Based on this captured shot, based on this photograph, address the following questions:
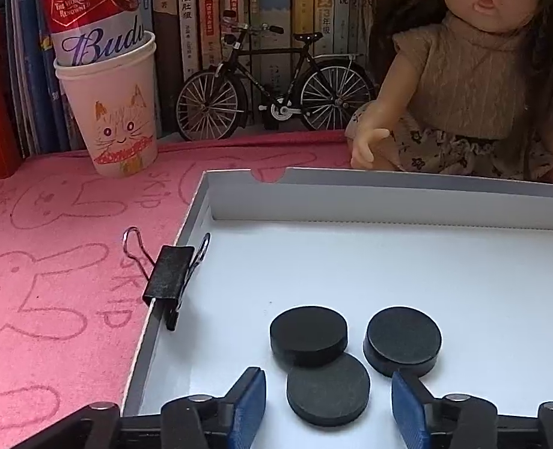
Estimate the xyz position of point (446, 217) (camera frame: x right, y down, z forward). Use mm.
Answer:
(106, -6, 267)

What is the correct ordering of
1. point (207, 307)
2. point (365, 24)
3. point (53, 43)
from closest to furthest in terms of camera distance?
point (207, 307) < point (53, 43) < point (365, 24)

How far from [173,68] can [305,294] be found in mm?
260

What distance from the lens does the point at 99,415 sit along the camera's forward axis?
0.290 ft

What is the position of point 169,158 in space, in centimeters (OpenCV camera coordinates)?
(-8.8, -5.5, 36.2)

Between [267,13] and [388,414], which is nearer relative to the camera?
[388,414]

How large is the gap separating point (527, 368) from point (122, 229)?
24.9cm

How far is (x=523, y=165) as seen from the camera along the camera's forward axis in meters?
0.297

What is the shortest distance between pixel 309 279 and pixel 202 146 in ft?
0.611

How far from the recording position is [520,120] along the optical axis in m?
0.287

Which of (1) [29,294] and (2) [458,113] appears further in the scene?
(2) [458,113]

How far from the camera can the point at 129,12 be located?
0.279 metres

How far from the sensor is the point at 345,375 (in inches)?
6.83

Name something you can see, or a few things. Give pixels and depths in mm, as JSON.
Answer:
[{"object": "black disc", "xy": [328, 389], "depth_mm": 168}]

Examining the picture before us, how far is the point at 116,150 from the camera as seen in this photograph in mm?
329

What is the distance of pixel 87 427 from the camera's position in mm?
87

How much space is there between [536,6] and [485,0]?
0.038 metres

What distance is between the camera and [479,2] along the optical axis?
0.244 metres
